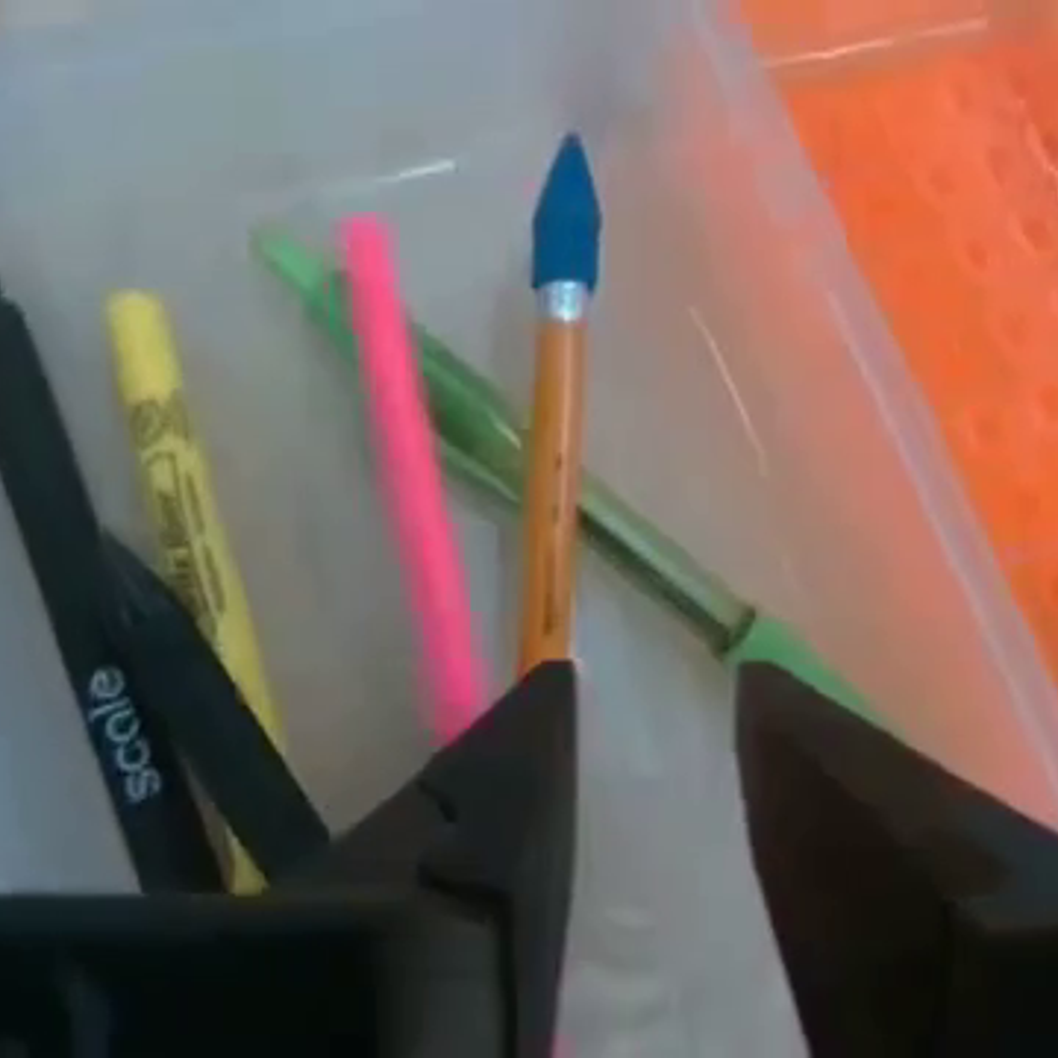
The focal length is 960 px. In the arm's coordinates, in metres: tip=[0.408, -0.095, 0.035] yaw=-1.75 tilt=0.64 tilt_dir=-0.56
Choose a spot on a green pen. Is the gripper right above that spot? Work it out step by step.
Green pen: pixel (642, 548)
Where the gripper would land: (550, 716)
Offset right in the image ≈ 0.011 m
Offset up in the image ≈ 0.026 m
Image right, in the arm's axes = (cos(yaw), sin(yaw)) = (cos(-1.75), sin(-1.75)) = (-0.178, -0.984)
Image up, in the arm's axes = (-sin(yaw), cos(yaw)) = (0.984, -0.178)
Move = offset right × image right + offset up × image up = 0.011 × (-0.178, -0.984) + 0.026 × (0.984, -0.178) = (0.024, -0.015) m
Goal = tip + move = (0.408, -0.095) + (0.024, -0.015) = (0.432, -0.110) m
Distance to move = √(0.024² + (-0.015)²) = 0.028 m
Lined up (within 0.02 m)? 0.028 ≥ 0.02, so no
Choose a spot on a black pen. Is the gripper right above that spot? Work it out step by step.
Black pen: pixel (51, 559)
Where the gripper would land: (550, 716)
Offset right in the image ≈ -0.075 m
Offset up in the image ≈ 0.020 m
Image right, in the arm's axes = (cos(yaw), sin(yaw)) = (cos(-1.75), sin(-1.75)) = (-0.178, -0.984)
Image up, in the arm's axes = (-sin(yaw), cos(yaw)) = (0.984, -0.178)
Move = offset right × image right + offset up × image up = -0.075 × (-0.178, -0.984) + 0.020 × (0.984, -0.178) = (0.033, 0.070) m
Goal = tip + move = (0.408, -0.095) + (0.033, 0.070) = (0.441, -0.025) m
Distance to move = √(0.033² + 0.070²) = 0.077 m
Lined up (within 0.02 m)? 0.077 ≥ 0.02, so no
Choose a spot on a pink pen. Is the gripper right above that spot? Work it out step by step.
Pink pen: pixel (409, 474)
Where the gripper would land: (550, 716)
Offset right in the image ≈ -0.026 m
Offset up in the image ≈ 0.036 m
Image right, in the arm's axes = (cos(yaw), sin(yaw)) = (cos(-1.75), sin(-1.75)) = (-0.178, -0.984)
Image up, in the arm's axes = (-sin(yaw), cos(yaw)) = (0.984, -0.178)
Move = offset right × image right + offset up × image up = -0.026 × (-0.178, -0.984) + 0.036 × (0.984, -0.178) = (0.040, 0.019) m
Goal = tip + move = (0.408, -0.095) + (0.040, 0.019) = (0.448, -0.076) m
Distance to move = √(0.040² + 0.019²) = 0.044 m
Lined up (within 0.02 m)? 0.044 ≥ 0.02, so no
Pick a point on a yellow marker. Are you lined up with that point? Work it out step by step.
Yellow marker: pixel (186, 486)
Where the gripper would land: (550, 716)
Offset right in the image ≈ -0.057 m
Offset up in the image ≈ 0.031 m
Image right, in the arm's axes = (cos(yaw), sin(yaw)) = (cos(-1.75), sin(-1.75)) = (-0.178, -0.984)
Image up, in the arm's axes = (-sin(yaw), cos(yaw)) = (0.984, -0.178)
Move = offset right × image right + offset up × image up = -0.057 × (-0.178, -0.984) + 0.031 × (0.984, -0.178) = (0.041, 0.051) m
Goal = tip + move = (0.408, -0.095) + (0.041, 0.051) = (0.449, -0.044) m
Distance to move = √(0.041² + 0.051²) = 0.065 m
Lined up (within 0.02 m)? 0.065 ≥ 0.02, so no
